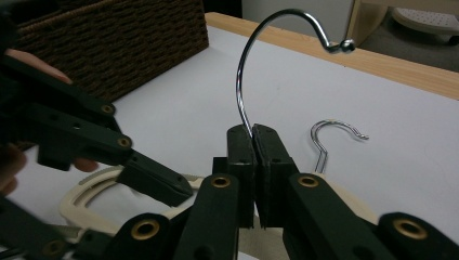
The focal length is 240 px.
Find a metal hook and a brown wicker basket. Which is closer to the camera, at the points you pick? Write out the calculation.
Metal hook: at (327, 121), depth ≈ 26.9 cm
Brown wicker basket: at (114, 41), depth ≈ 30.8 cm
Compare the depths: 26.9 < 30.8
Answer: metal hook
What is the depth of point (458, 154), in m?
0.220
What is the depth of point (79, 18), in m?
0.271
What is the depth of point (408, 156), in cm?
22.6
